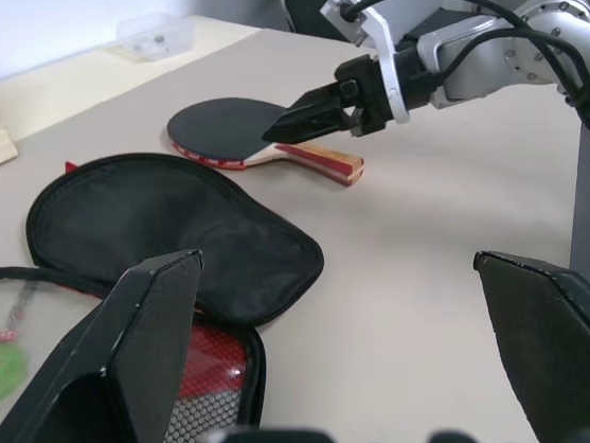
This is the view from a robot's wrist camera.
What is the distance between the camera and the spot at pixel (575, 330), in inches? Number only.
2.6
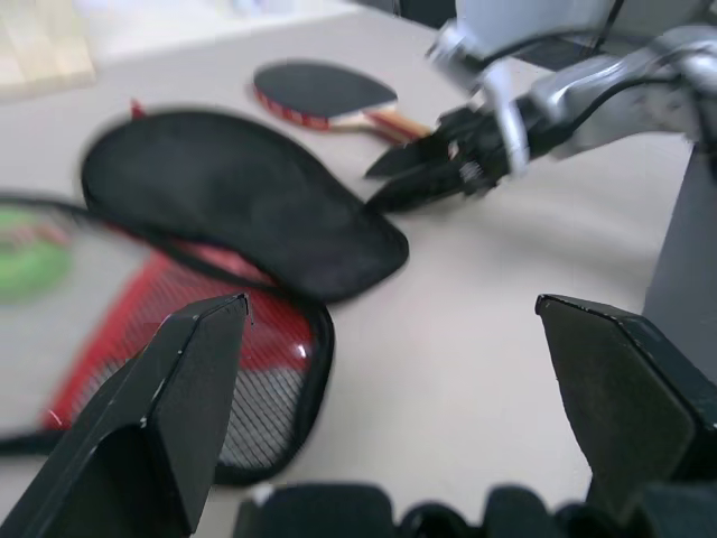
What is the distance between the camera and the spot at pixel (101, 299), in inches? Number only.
10.3
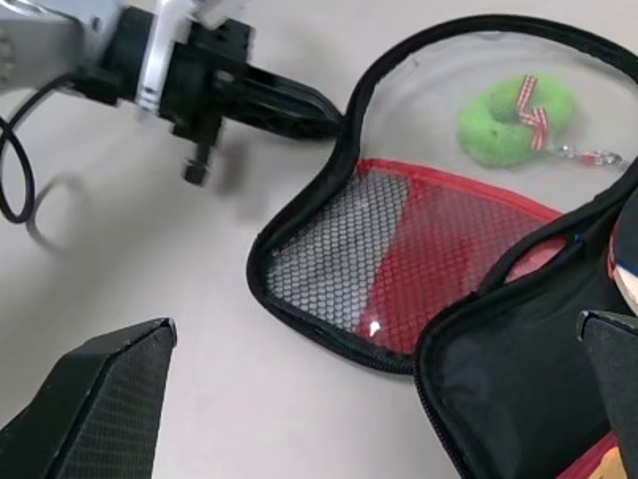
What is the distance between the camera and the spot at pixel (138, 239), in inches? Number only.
13.6
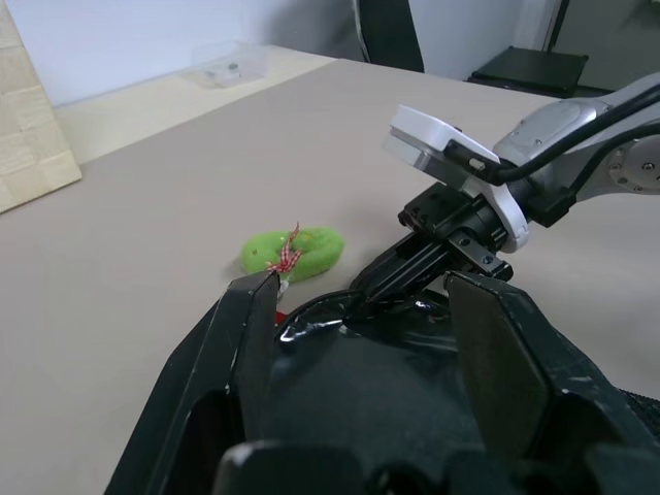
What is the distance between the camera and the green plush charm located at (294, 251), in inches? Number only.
12.3
